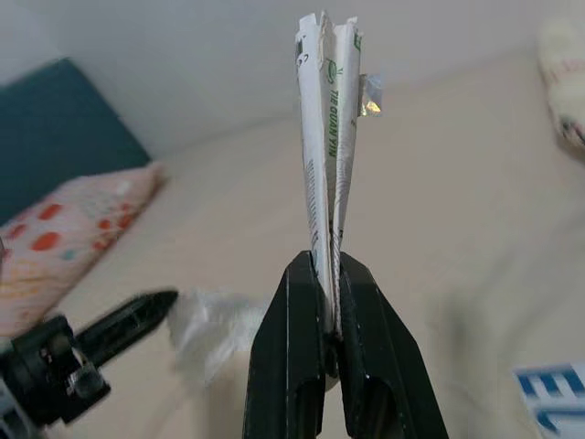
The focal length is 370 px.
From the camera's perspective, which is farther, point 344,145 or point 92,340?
point 92,340

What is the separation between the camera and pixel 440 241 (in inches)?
18.60

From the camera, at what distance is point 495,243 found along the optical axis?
0.428 meters

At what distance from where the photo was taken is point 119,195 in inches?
41.05

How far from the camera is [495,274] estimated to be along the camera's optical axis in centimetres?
39.7

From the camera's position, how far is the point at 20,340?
226mm

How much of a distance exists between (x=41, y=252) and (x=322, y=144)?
3.403ft

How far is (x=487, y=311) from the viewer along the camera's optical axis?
371mm

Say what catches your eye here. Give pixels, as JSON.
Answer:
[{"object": "wad", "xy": [215, 330]}]

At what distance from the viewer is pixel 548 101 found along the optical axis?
1.882ft

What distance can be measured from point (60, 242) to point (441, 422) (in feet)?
3.508

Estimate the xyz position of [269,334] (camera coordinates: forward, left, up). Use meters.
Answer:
(0.074, 0.005, -0.024)

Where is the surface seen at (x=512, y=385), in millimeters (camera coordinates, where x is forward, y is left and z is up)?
(311, -186, -146)

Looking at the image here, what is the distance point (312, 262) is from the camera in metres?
0.095

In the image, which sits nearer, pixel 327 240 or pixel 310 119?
pixel 327 240

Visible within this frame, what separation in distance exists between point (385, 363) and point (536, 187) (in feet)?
1.609

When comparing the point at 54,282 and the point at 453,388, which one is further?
the point at 54,282

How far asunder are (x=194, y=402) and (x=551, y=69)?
75.4 centimetres
